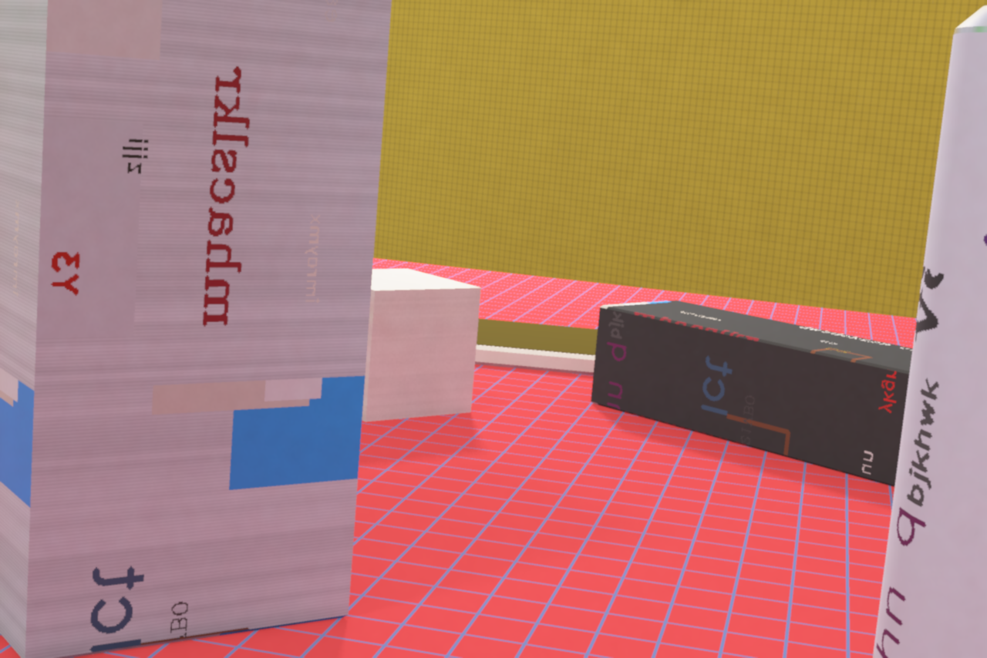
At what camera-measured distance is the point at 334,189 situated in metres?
0.30

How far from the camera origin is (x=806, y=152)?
3.89 m

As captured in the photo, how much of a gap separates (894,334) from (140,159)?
59.0 cm

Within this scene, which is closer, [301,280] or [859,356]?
[301,280]

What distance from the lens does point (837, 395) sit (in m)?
0.48

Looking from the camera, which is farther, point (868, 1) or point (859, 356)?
point (868, 1)

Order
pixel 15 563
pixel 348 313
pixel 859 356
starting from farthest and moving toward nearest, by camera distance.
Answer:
pixel 859 356
pixel 348 313
pixel 15 563

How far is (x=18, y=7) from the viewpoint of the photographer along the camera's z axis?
0.910 feet

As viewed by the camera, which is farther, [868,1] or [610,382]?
[868,1]

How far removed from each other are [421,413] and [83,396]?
0.24m

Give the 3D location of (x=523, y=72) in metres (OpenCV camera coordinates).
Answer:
(0.088, -0.740, 4.388)

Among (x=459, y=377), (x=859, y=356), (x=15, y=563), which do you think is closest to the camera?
(x=15, y=563)

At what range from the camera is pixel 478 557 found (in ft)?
1.21

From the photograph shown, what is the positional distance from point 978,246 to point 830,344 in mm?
261

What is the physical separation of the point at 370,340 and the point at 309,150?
0.672 feet

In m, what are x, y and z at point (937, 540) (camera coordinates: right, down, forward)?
(0.076, 0.036, 0.259)

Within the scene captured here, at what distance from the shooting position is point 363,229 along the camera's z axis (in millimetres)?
307

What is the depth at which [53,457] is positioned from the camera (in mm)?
279

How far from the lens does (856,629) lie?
0.34 meters

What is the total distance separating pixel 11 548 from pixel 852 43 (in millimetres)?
3722

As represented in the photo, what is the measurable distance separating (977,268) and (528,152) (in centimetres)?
418.1

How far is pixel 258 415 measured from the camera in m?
0.30

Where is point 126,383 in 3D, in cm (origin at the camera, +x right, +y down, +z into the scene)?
(-6.9, 1.0, 28.4)
